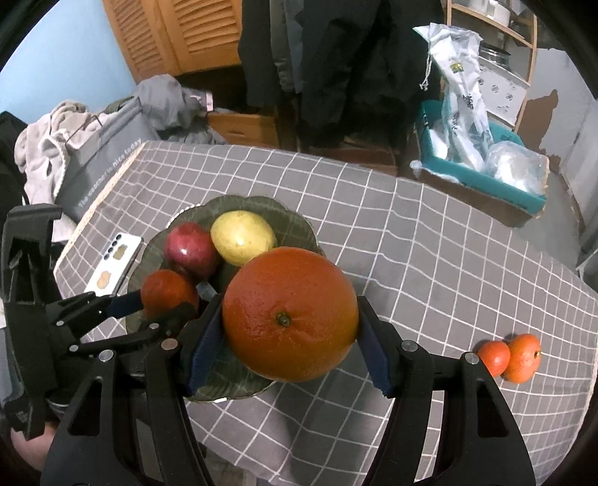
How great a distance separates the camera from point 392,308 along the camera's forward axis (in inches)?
8.34

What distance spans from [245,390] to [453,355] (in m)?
0.23

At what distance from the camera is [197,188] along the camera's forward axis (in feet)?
1.22

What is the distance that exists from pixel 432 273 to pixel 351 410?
174mm

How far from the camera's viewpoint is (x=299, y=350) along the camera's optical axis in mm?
81

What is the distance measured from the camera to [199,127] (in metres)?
0.80

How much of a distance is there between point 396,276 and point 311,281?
0.573 feet

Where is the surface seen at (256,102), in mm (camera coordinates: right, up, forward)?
(-89, 383, 550)

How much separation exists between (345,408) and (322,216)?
0.23m

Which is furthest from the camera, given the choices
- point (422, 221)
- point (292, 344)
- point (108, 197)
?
point (108, 197)

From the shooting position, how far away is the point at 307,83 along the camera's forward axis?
0.42m

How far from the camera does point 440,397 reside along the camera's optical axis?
0.17 m

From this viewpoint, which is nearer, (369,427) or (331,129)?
(369,427)

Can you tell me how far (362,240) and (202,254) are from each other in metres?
0.18

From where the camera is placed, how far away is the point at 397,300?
215 millimetres

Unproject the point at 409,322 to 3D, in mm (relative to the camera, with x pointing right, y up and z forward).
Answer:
(125, -84, 206)

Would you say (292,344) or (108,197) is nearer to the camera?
(292,344)

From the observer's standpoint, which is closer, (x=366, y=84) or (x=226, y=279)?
(x=226, y=279)

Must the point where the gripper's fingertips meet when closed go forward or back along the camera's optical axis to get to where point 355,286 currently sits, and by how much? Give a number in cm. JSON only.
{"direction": "forward", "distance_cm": 10.0}

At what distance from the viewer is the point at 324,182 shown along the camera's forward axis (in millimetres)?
314

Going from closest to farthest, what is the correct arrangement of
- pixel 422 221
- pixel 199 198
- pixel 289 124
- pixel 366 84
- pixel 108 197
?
pixel 422 221
pixel 199 198
pixel 108 197
pixel 366 84
pixel 289 124

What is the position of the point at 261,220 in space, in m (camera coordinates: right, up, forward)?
(-0.031, 0.023, 0.251)

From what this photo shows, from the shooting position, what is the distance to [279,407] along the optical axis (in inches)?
7.20

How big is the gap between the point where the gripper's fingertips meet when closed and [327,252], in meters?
0.15

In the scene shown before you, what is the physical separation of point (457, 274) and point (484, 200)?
0.945 feet

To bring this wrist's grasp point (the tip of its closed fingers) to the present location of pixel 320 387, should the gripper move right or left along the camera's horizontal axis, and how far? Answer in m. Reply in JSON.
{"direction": "right", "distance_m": 0.026}

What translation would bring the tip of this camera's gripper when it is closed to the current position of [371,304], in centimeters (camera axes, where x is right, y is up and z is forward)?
(8.2, -2.6, 8.6)
